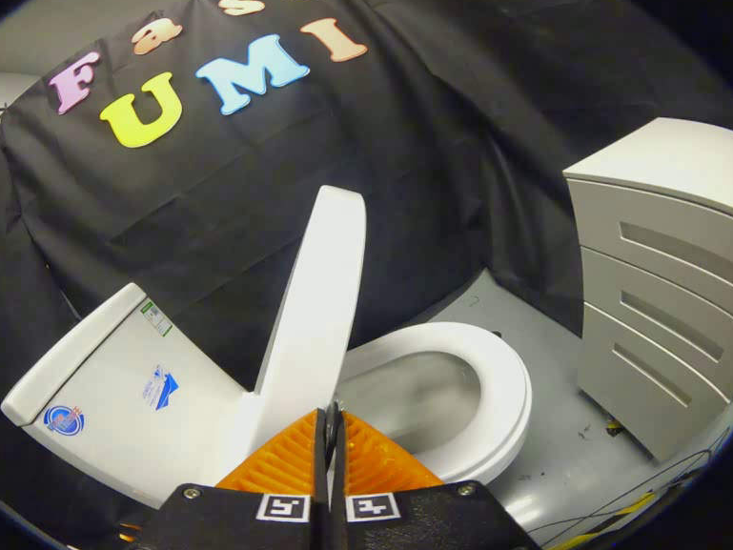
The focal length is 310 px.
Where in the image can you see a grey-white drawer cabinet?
(680, 279)

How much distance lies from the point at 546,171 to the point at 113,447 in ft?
3.876

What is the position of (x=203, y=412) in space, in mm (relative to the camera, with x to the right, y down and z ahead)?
(-247, 245, 392)

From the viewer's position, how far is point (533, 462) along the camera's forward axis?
1.583 ft

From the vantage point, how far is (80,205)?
0.760 m

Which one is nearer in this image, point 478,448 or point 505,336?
point 478,448

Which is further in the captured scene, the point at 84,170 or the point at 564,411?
the point at 84,170

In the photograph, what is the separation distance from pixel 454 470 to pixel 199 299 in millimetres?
1022

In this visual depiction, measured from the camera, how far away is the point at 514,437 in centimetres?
26.0

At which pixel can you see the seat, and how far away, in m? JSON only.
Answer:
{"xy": [501, 382], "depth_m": 0.323}

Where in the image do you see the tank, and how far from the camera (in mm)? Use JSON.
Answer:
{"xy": [115, 382], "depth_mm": 275}

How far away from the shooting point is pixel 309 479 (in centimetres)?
7.8

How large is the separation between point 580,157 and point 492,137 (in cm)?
32.7

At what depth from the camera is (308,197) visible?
103.6 cm

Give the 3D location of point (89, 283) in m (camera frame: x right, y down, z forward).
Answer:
(-0.985, 0.029, 0.790)

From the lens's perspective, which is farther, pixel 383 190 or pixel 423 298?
pixel 423 298

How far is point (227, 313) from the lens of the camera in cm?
103.7

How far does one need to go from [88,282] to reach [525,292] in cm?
157.4

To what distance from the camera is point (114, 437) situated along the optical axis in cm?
22.3

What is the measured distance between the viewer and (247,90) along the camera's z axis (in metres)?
0.899

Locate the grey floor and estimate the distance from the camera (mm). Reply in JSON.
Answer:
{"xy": [560, 446], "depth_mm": 481}

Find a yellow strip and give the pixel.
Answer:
(621,506)

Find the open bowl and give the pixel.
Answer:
[416,403]
